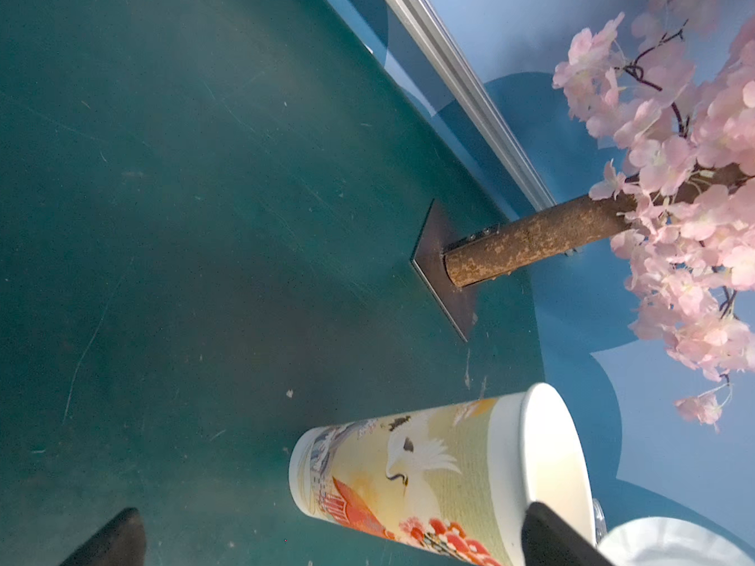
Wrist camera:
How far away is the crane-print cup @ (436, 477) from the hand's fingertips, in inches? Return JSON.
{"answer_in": 4.1}
